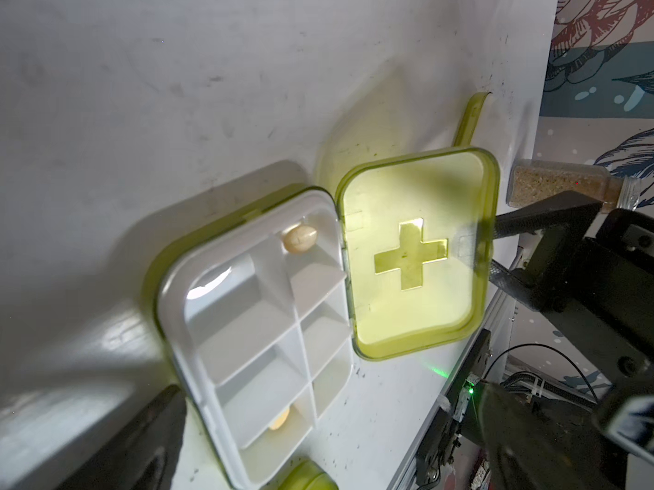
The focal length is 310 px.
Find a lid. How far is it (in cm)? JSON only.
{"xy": [414, 204], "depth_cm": 13.1}
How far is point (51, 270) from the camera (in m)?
0.07
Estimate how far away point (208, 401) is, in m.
0.09
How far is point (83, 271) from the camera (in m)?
0.07
